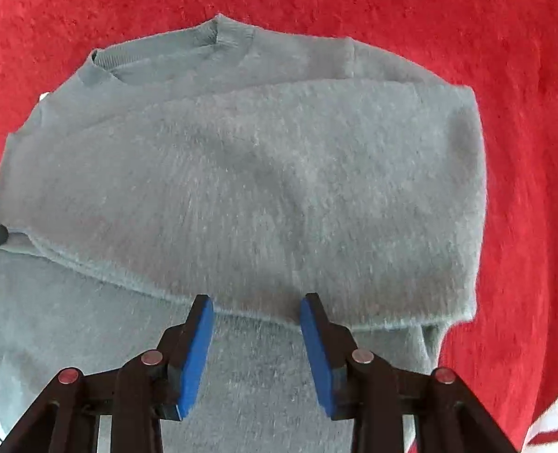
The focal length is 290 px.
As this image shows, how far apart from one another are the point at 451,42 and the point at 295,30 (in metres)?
0.14

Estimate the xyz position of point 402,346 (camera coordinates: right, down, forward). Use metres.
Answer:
(0.057, 0.054, 0.114)

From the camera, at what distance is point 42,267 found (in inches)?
6.74

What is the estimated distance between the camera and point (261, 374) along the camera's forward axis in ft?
0.41

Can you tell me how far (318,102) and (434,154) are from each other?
0.07 metres

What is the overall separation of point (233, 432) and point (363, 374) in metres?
0.09

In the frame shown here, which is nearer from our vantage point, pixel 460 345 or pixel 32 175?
pixel 460 345

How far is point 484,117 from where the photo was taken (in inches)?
5.93

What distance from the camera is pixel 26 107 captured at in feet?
0.84

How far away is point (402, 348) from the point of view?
0.11 m

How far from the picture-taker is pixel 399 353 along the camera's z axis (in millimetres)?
113

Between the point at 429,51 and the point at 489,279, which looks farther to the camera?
the point at 429,51

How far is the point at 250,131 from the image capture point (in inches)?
5.86

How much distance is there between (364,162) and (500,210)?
0.10m

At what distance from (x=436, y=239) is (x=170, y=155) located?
0.497 ft

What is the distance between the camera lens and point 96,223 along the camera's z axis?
0.16 meters

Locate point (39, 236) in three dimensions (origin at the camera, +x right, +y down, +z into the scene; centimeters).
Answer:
(-17.9, 0.7, 16.0)

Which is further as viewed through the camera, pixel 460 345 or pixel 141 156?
pixel 141 156

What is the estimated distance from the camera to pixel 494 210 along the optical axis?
0.14 m

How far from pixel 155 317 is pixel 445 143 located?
0.19 metres

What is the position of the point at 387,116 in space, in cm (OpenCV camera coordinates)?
(6.0, -6.0, 14.2)
